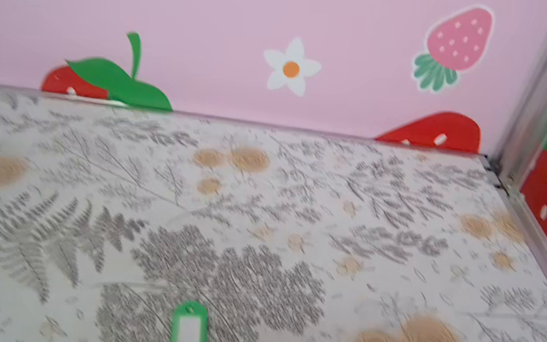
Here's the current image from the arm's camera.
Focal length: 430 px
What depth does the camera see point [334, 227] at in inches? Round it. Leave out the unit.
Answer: 15
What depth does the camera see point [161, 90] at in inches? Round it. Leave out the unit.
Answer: 19
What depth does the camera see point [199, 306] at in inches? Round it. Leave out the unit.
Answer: 12
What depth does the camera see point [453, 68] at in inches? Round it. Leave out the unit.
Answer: 18
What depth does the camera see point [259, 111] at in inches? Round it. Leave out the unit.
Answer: 20
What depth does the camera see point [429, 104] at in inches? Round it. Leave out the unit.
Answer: 19
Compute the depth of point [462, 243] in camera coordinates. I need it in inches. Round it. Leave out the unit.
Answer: 15
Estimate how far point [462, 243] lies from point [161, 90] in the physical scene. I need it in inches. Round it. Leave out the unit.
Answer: 14
